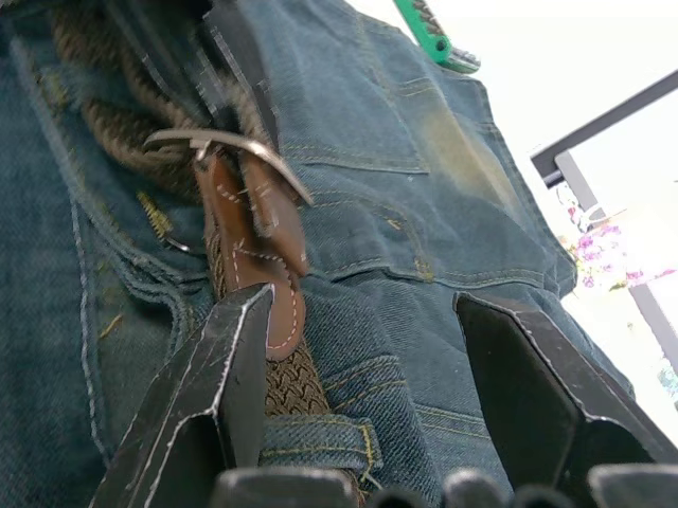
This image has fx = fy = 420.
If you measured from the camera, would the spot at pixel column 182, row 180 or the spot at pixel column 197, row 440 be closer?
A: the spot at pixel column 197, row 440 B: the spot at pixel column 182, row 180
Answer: A
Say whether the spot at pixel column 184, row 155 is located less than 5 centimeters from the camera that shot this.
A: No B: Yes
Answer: A
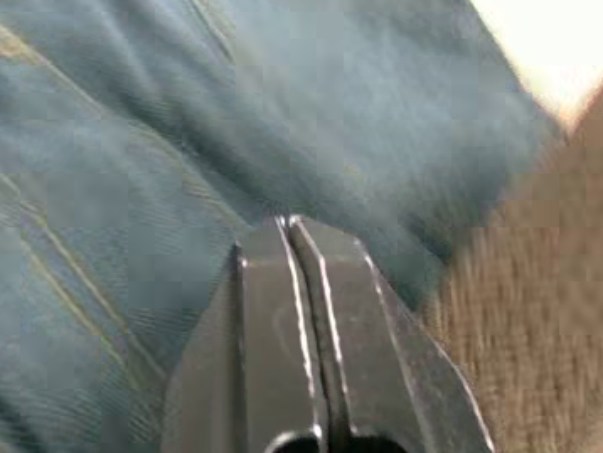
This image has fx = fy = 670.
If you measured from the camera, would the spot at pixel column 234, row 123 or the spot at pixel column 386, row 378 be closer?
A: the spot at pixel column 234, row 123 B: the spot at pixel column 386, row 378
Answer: B
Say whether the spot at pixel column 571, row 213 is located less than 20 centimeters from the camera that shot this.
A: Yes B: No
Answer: A
